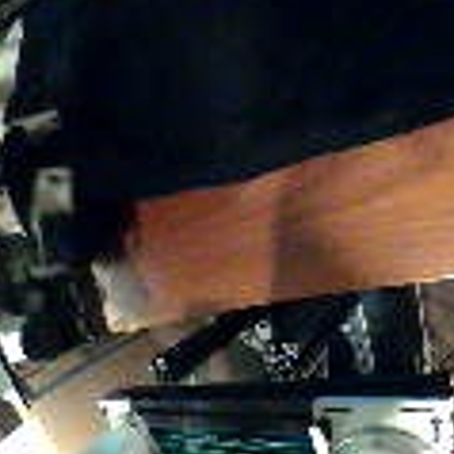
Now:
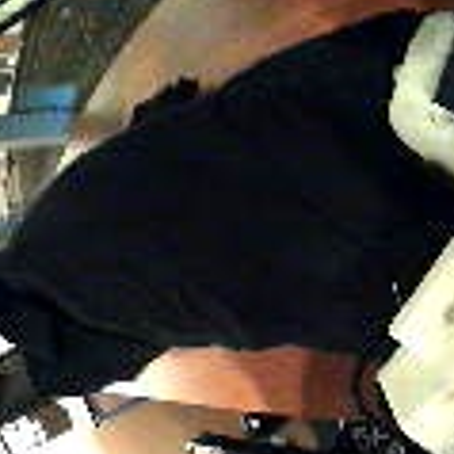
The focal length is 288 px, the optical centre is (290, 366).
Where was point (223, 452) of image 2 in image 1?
[135, 404]
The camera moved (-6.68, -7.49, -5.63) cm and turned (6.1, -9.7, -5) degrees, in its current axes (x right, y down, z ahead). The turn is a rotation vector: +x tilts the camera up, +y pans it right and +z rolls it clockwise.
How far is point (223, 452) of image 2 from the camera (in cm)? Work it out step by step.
In image 1: (135, 404)
Lens distortion: too large to triangulate
Estimated depth ≈ 54.2 cm
